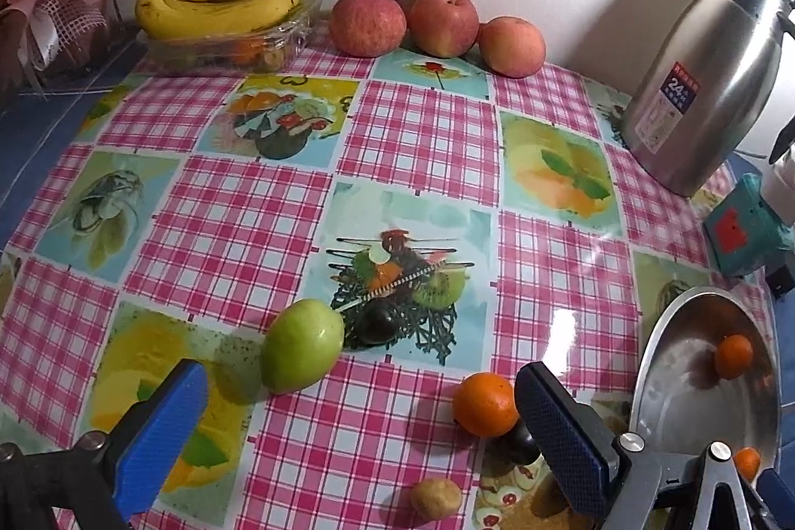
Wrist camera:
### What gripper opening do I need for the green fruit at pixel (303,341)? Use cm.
3.7

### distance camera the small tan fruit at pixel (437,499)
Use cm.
15.0

